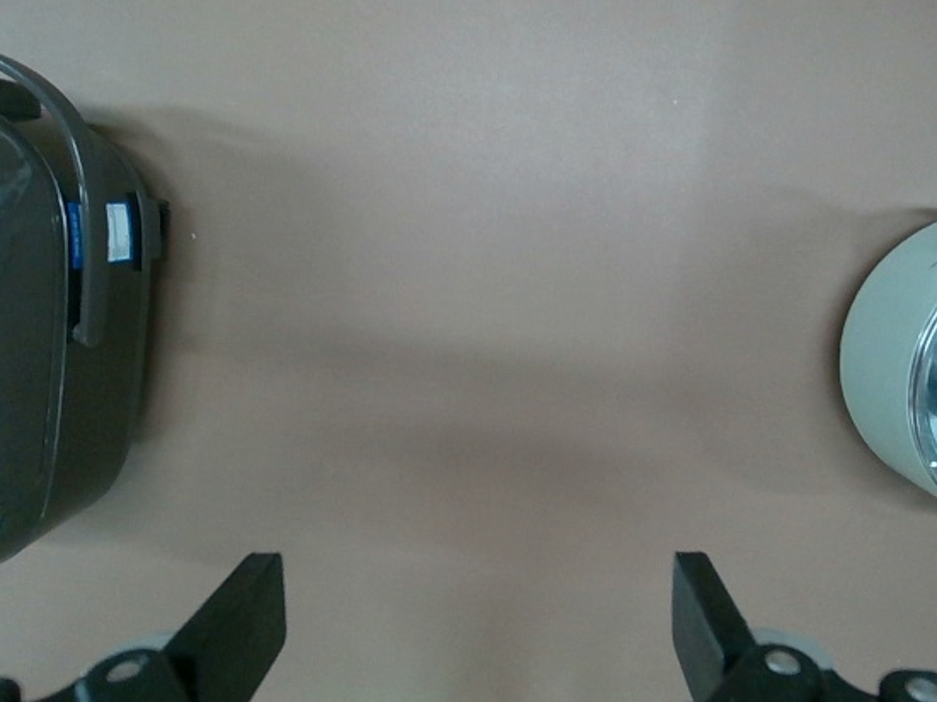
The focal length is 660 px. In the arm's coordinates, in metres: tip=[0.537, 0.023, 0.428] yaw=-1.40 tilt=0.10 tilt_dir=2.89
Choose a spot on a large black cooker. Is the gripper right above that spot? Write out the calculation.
Large black cooker: pixel (33, 310)
Spot straight below the gripper: (530, 299)
Gap right in the image ≈ -0.324 m
Gap up in the image ≈ 0.023 m
Image right, in the arm's axes = (cos(yaw), sin(yaw)) = (cos(-1.40), sin(-1.40)) = (0.170, -0.985)
Image up, in the arm's axes = (-sin(yaw), cos(yaw)) = (0.985, 0.170)
Move = gap right · image right + gap up · image up = -0.324 · (0.170, -0.985) + 0.023 · (0.985, 0.170) = (-0.032, 0.323) m
Goal = tip + move = (0.537, 0.023) + (-0.032, 0.323) = (0.505, 0.346) m
Distance to move = √((-0.032)² + 0.323²) = 0.325 m
Lined up (within 0.02 m)? 0.325 ≥ 0.02, so no
